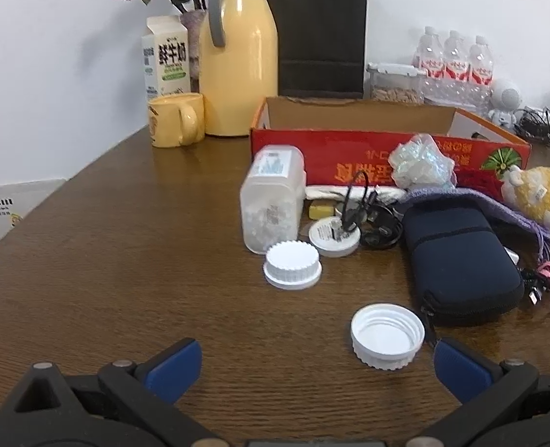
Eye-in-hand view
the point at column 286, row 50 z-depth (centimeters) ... 68.1
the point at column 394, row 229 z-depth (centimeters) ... 28.9
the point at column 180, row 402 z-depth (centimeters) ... 17.1
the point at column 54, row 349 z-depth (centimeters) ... 20.1
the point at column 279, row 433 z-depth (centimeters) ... 15.3
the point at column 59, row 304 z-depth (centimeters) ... 24.1
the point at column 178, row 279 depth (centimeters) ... 26.6
